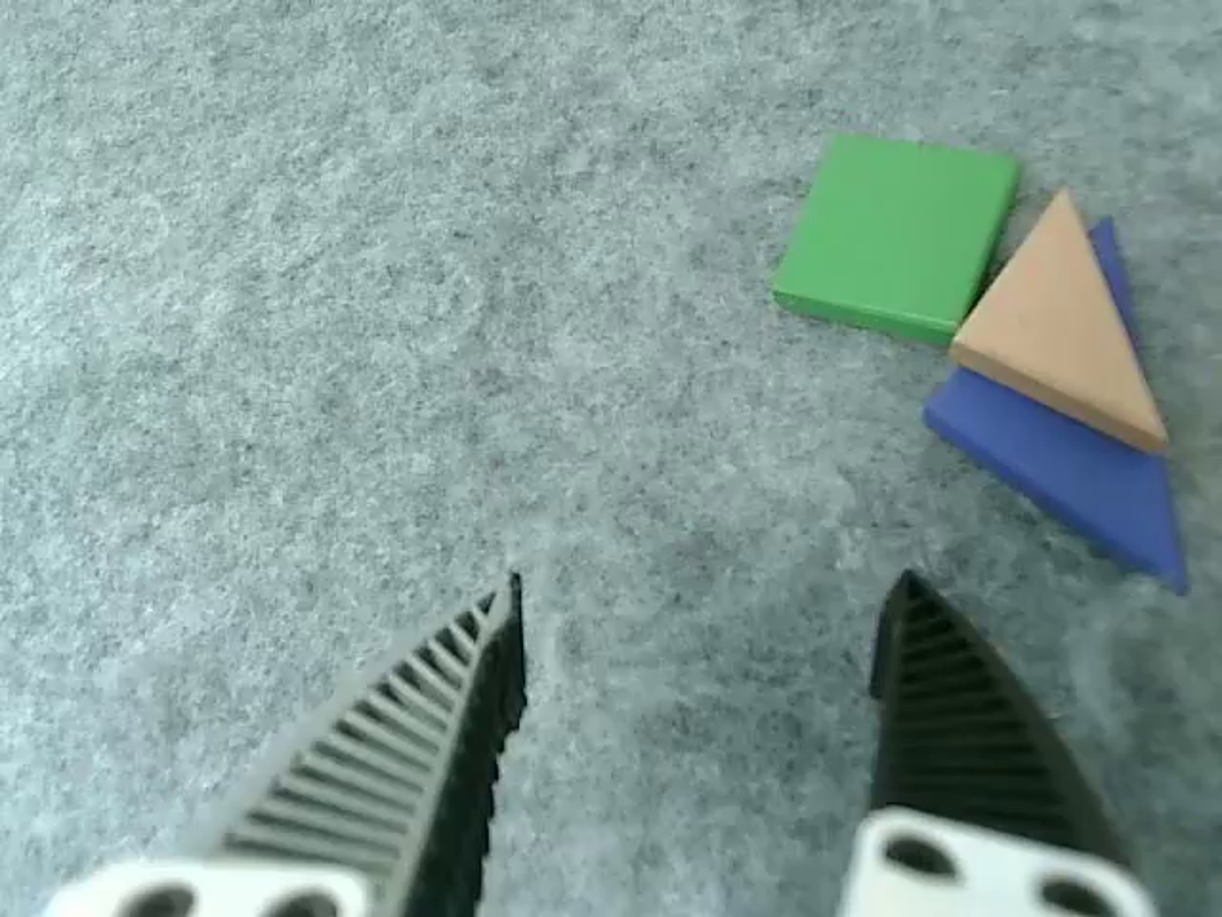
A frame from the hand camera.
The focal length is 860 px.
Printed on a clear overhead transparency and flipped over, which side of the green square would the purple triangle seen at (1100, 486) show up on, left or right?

left

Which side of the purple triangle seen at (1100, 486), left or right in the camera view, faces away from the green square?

right

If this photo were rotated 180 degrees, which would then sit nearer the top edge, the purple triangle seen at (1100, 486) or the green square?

the purple triangle

